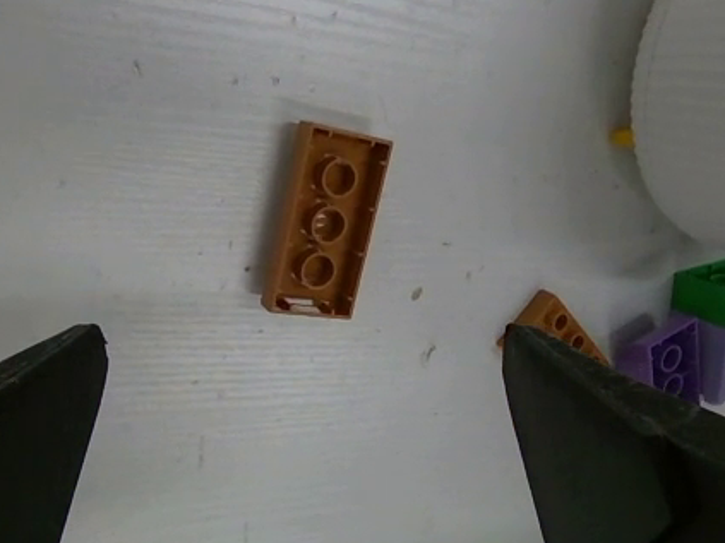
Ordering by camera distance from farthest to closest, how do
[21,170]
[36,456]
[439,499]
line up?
[439,499]
[21,170]
[36,456]

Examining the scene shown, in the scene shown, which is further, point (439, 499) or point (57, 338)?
point (439, 499)

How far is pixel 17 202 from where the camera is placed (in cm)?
18.7

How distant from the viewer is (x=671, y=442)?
0.268 ft

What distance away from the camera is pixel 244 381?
238mm

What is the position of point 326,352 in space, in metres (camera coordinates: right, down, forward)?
(-0.014, 0.030, 0.251)

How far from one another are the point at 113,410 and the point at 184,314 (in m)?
0.039

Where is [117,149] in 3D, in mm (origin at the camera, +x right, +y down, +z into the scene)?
(-73, -36, 196)

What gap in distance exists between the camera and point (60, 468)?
0.408ft

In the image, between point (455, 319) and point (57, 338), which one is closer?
point (57, 338)

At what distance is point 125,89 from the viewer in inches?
7.59

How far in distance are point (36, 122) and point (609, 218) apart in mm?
234

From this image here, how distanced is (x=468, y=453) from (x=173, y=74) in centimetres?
20.3

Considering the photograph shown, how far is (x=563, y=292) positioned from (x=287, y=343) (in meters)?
0.131

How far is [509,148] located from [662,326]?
0.395ft

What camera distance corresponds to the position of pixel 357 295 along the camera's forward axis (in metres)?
0.251

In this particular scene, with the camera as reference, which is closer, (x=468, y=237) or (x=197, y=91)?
(x=197, y=91)

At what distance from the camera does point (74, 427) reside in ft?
0.431

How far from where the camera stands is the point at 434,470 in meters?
0.294

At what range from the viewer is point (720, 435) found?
0.279ft

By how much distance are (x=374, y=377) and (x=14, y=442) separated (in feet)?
0.560

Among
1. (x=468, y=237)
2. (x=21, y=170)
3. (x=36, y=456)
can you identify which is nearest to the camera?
(x=36, y=456)

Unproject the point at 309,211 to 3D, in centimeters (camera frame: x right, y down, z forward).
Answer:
(-1.8, -2.0, 22.2)
